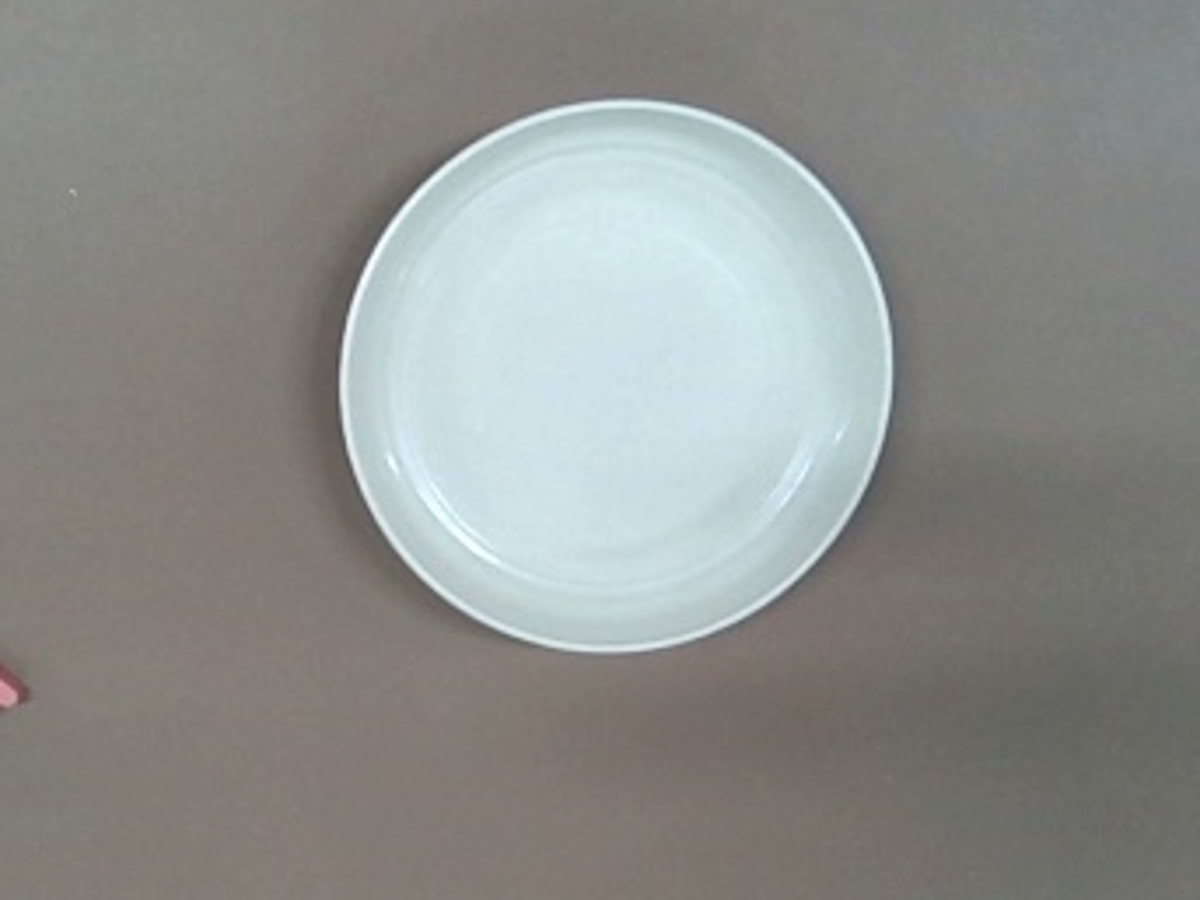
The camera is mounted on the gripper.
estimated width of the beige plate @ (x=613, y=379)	7.8in.
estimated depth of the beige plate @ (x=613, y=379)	19.8in.
